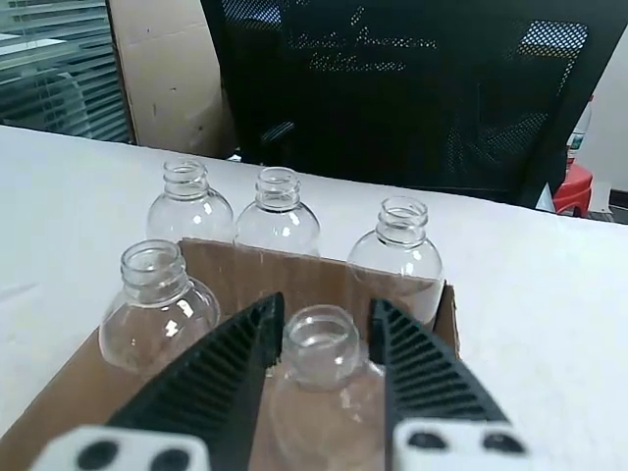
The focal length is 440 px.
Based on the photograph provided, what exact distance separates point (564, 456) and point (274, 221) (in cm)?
19.0

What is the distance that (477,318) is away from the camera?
1.010 ft

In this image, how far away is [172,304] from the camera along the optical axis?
0.508ft

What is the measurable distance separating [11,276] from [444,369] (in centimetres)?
33.3

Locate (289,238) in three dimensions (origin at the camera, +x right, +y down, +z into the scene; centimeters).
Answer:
(-1.8, 0.1, 22.5)

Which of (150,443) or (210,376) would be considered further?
(210,376)

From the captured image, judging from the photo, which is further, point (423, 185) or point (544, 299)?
point (423, 185)

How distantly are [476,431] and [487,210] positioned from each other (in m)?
0.38

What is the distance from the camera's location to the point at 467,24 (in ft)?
1.49

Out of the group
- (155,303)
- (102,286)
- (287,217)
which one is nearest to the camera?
(155,303)

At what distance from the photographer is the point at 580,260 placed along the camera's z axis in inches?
14.53

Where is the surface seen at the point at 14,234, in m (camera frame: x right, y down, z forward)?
(-0.253, -0.002, 0.361)

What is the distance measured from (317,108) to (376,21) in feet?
0.47

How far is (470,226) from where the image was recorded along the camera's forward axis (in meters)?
0.41

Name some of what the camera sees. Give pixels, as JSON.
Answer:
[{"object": "black mesh chair", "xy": [423, 88]}]

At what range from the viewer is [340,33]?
510 mm

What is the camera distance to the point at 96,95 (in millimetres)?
1042

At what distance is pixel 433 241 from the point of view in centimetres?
38.4
